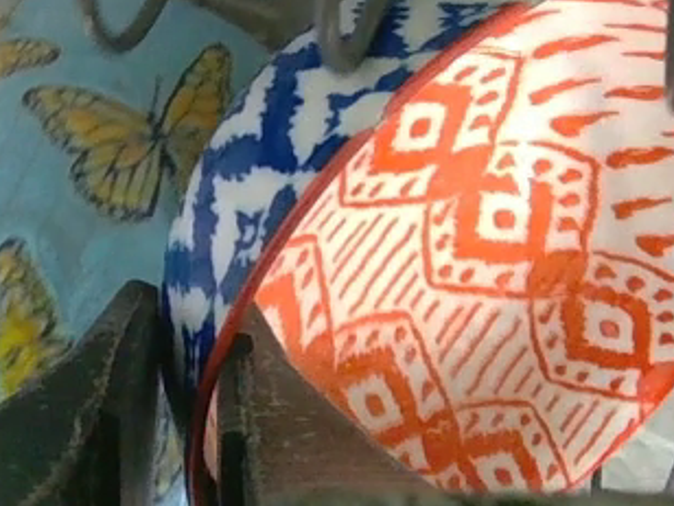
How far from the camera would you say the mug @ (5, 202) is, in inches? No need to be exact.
7 inches
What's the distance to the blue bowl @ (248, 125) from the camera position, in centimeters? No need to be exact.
12 centimeters
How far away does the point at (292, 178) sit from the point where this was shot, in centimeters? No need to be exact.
10 centimeters
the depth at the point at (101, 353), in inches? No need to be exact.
4 inches
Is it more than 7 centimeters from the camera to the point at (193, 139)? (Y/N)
Y
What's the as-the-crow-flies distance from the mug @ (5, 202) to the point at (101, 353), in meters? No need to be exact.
0.07 meters
